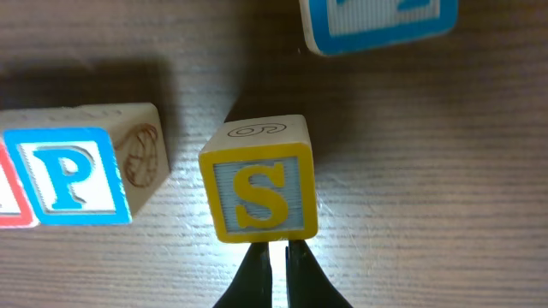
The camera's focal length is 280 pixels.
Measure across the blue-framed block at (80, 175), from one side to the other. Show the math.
Physical size ≈ 2.9 cm
Opposite edges: (20, 178), (119, 174)
Size in the image = √((119 - 20)² + (178 - 174)²) = 99 px
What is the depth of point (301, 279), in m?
0.063
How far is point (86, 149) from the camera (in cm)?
7.3
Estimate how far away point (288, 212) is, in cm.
7.8
